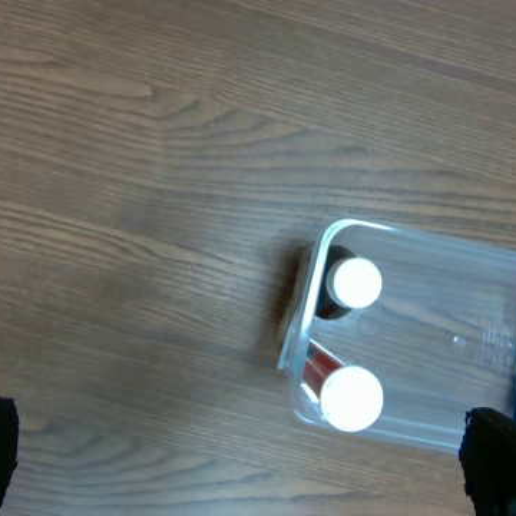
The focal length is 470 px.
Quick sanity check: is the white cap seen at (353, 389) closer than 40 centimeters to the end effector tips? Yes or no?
yes
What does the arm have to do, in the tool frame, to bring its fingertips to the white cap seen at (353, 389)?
6.1 centimeters right / 9.7 centimeters down / 11.9 centimeters forward
